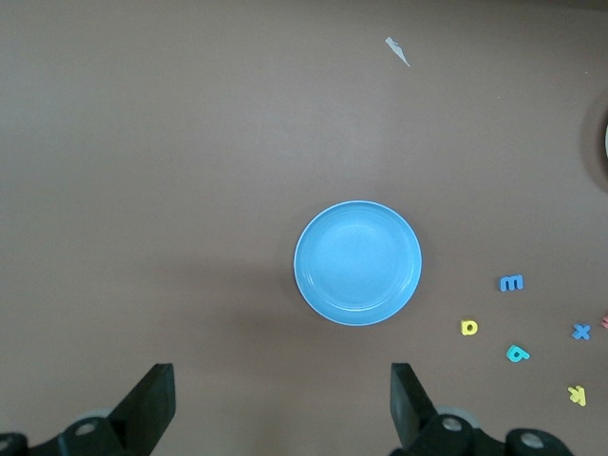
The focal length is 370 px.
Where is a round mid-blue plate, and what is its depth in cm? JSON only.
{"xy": [357, 260], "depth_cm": 58.8}
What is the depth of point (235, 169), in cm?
57.4
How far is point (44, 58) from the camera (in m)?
0.552
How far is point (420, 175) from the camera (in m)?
0.579
